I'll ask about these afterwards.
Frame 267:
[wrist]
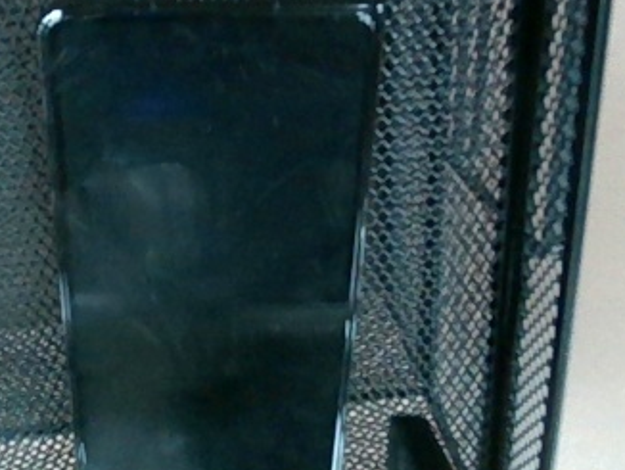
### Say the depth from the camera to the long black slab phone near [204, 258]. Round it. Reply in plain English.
From the viewpoint of this photo, the long black slab phone near [204, 258] is 7 inches away.

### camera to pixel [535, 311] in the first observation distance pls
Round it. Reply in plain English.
From the lens, pixel [535, 311] in the first observation is about 8 inches away.

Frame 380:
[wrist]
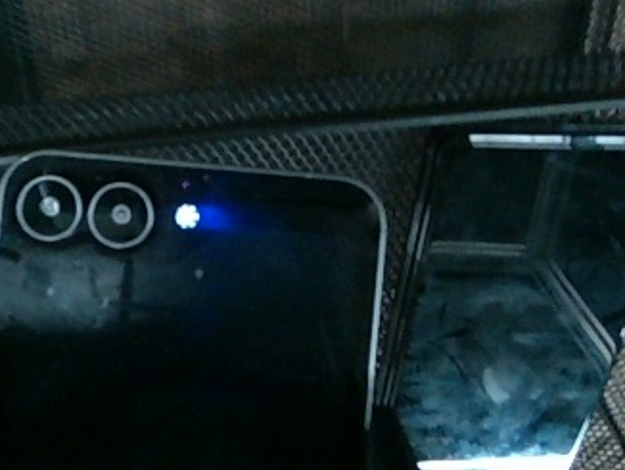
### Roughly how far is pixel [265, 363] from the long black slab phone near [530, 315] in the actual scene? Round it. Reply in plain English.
The distance of pixel [265, 363] from the long black slab phone near [530, 315] is about 4 inches.

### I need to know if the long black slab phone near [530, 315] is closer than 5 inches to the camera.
No

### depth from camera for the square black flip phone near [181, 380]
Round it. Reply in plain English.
Relative to the camera, the square black flip phone near [181, 380] sits at a depth of 6 inches.

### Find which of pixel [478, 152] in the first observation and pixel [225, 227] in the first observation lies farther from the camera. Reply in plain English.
Looking at pixel [478, 152] in the first observation and pixel [225, 227] in the first observation, the one further back is pixel [478, 152] in the first observation.

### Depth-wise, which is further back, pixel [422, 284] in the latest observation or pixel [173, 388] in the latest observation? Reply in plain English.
Depth comparison of pixel [422, 284] in the latest observation and pixel [173, 388] in the latest observation: the farther is pixel [422, 284] in the latest observation.

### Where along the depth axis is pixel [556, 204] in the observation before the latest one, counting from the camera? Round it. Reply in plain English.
Pixel [556, 204] in the observation before the latest one is at a depth of 7 inches.

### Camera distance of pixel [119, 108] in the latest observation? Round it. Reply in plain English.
Pixel [119, 108] in the latest observation has a depth from the camera of 6 inches.

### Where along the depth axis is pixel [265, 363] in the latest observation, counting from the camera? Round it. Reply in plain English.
Pixel [265, 363] in the latest observation lies at roughly 6 inches from the camera.

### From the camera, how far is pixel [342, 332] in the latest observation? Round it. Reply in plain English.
Pixel [342, 332] in the latest observation appears at a camera distance of 6 inches.

